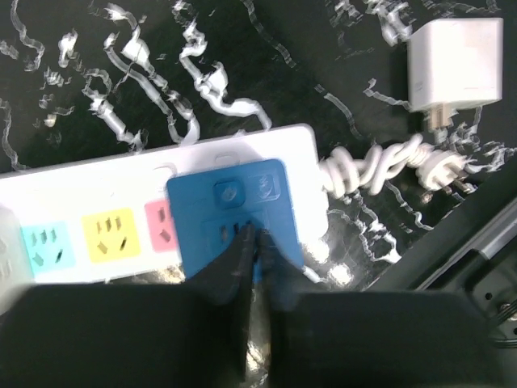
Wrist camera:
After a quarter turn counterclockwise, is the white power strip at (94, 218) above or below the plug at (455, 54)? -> below
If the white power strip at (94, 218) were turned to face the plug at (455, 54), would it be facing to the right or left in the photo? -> right
